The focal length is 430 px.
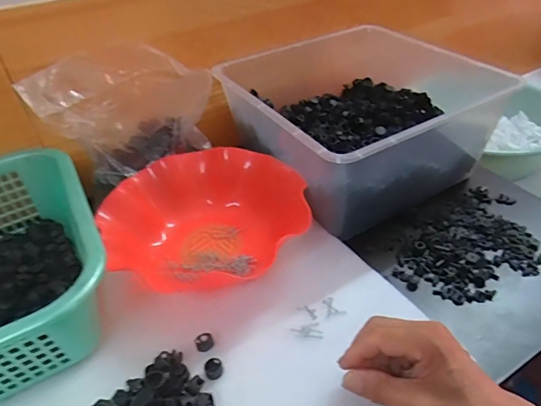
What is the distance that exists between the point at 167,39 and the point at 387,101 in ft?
1.102

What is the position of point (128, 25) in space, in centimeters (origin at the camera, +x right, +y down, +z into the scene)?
(-17.0, -21.4, 52.7)

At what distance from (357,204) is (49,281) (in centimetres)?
34.5

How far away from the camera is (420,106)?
2.126 feet

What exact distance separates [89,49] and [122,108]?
0.263 feet

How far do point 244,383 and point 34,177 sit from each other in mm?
367

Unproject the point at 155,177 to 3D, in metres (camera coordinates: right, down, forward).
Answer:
(-0.142, -0.032, 0.536)

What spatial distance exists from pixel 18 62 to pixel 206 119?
26.5 centimetres

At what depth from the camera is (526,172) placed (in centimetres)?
86.9

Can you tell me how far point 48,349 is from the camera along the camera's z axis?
365 millimetres

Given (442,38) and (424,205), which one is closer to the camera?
(424,205)

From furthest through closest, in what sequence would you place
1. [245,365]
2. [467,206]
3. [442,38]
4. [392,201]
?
[442,38] → [467,206] → [392,201] → [245,365]

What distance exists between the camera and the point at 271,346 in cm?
40.4

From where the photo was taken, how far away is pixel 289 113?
0.681 metres

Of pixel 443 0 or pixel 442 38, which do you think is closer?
pixel 443 0

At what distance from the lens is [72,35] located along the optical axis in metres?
0.514

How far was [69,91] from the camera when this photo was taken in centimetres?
52.7

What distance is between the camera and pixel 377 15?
148.6cm

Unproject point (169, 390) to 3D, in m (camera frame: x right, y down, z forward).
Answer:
(-0.086, 0.160, 0.368)

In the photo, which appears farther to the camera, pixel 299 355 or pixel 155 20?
pixel 155 20

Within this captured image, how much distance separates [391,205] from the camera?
501 mm

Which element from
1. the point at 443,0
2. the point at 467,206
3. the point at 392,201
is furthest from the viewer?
the point at 443,0

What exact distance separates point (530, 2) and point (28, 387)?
1.105 m
